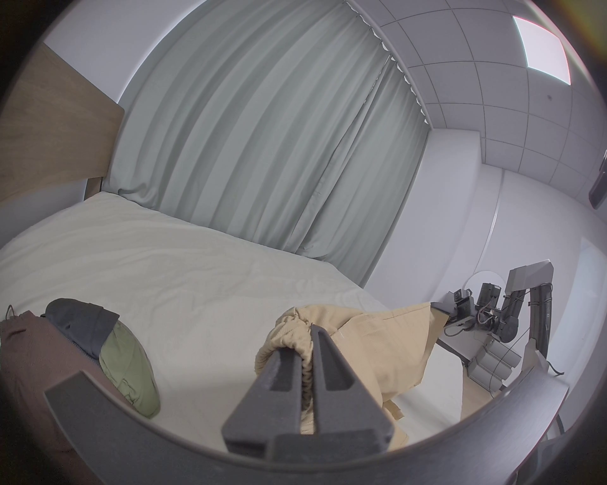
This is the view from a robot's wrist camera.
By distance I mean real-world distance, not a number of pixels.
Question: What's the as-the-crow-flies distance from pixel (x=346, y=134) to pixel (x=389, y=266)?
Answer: 1.663 m

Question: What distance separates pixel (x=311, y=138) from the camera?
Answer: 1.135 m

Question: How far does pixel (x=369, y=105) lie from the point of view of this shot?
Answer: 1.180 m

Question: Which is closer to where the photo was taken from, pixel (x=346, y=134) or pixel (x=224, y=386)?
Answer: pixel (x=224, y=386)

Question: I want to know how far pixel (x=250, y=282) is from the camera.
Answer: 0.630 m

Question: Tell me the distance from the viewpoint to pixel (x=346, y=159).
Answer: 1.307 m

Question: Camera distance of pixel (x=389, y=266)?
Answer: 2.016 m

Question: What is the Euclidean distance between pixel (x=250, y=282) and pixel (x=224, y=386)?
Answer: 0.429 m

